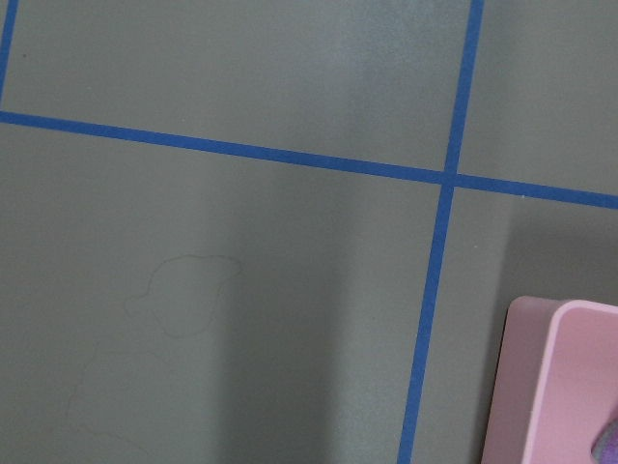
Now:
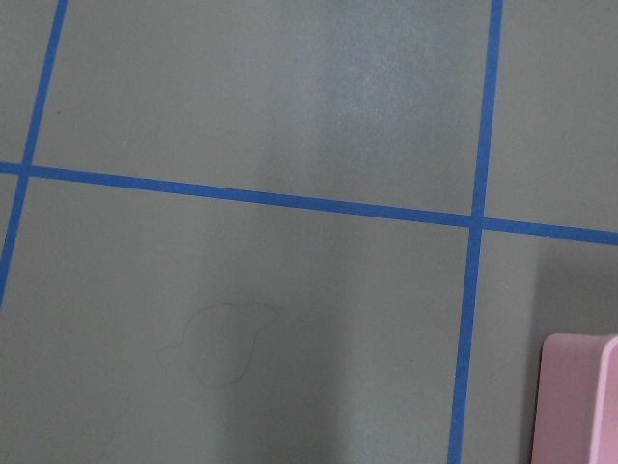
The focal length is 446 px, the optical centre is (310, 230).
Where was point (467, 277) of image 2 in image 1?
[436, 236]
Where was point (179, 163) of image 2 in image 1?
[144, 111]
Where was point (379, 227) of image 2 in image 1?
[348, 182]
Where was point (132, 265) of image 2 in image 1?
[98, 214]
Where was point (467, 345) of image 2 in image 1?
[431, 305]
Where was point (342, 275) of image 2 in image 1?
[307, 231]
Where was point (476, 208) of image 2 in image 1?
[450, 164]
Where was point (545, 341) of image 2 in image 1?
[510, 304]
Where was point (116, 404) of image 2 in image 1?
[84, 350]
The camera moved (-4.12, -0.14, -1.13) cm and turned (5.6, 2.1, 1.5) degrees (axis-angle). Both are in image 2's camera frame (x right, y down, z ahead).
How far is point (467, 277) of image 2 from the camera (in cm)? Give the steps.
Same point in image 1: (436, 236)
Lens distortion: small
With the camera's turn undone = (436, 236) rotated by (-5.6, -2.1, -1.5) degrees = (420, 276)
Disparity in x = 420 - 467 = -47 px
Pixels from centre = 420 - 310 = 110 px
Depth = (focal length * move right - pixels from centre * move ahead) / disparity = (446 * (-4.12) - 110 * (-1.13)) / (-47) = (-1837.52 - (-124.3)) / (-47) = -1713.22 / (-47) = 36.5 cm
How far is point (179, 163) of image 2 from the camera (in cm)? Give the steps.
Same point in image 1: (144, 111)
Lens distortion: small
With the camera's turn undone = (144, 111) rotated by (-5.6, -2.1, -1.5) degrees = (126, 160)
Disparity in x = 126 - 179 = -53 px
Pixels from centre = 126 - 310 = -184 px
Depth = (focal length * move right - pixels from centre * move ahead) / disparity = (446 * (-4.12) - (-184) * (-1.13)) / (-53) = (-1837.52 - 207.92) / (-53) = -2045.44 / (-53) = 38.6 cm
